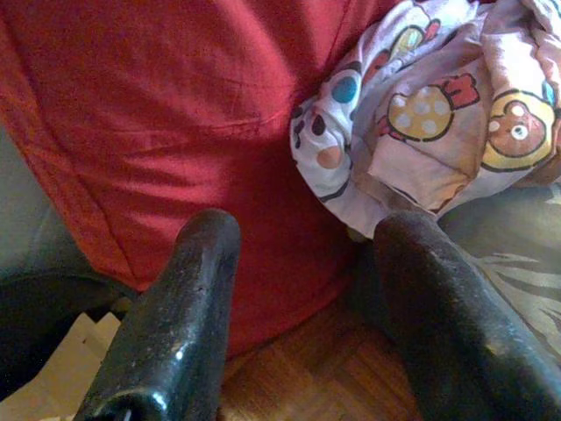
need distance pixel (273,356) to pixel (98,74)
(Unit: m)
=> 0.556 m
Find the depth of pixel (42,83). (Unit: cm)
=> 20.8 cm
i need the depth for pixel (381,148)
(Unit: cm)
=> 35.6 cm
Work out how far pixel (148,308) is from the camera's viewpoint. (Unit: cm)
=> 6.3 cm
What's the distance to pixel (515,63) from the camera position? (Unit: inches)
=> 12.6 in
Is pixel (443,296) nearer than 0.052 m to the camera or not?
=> No
